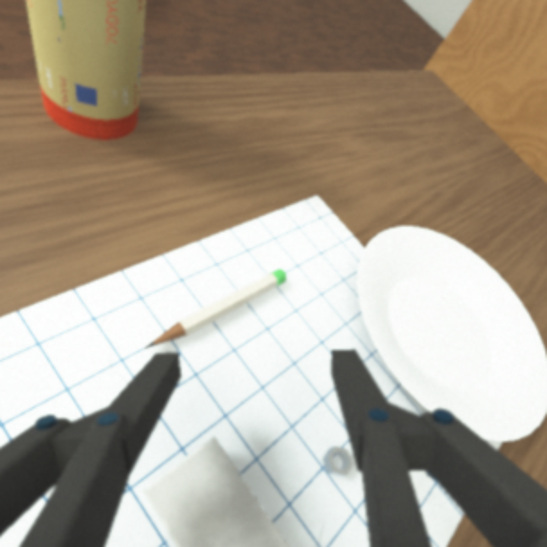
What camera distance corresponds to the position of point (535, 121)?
49.7cm

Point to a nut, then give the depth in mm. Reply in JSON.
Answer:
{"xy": [342, 456], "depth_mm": 175}

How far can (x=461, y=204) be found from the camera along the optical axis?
380mm

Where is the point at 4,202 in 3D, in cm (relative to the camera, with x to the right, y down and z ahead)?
(-14.0, -3.5, 19.2)

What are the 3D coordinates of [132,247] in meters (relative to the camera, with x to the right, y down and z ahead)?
(-0.080, -0.013, 0.205)

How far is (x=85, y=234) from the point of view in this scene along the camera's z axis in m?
0.20

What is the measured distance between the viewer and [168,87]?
0.30m

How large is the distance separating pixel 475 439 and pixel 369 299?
0.16 meters

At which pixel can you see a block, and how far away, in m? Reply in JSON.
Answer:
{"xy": [218, 522], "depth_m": 0.123}

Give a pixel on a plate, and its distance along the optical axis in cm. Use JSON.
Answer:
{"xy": [454, 331], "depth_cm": 26.0}

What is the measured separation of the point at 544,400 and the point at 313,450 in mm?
170

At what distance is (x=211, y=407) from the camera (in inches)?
6.64

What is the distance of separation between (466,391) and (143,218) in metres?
0.23

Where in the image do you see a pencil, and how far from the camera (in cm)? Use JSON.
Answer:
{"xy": [220, 308], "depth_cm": 19.2}

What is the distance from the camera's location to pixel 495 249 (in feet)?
1.17

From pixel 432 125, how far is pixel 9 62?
66.45 inches

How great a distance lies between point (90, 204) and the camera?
8.32 inches

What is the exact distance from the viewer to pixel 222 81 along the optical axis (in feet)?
1.10
